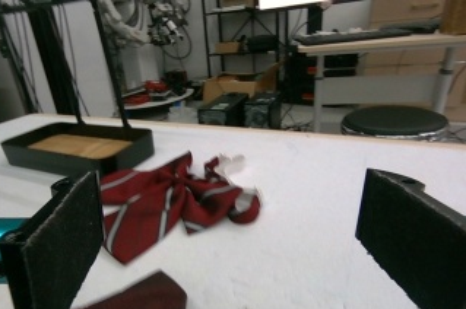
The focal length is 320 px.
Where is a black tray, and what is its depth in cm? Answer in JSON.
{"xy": [65, 163], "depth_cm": 36.2}
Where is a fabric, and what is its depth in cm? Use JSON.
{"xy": [161, 196], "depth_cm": 28.7}
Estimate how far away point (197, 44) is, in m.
3.349
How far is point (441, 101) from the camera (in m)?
1.548
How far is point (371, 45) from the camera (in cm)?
119.6
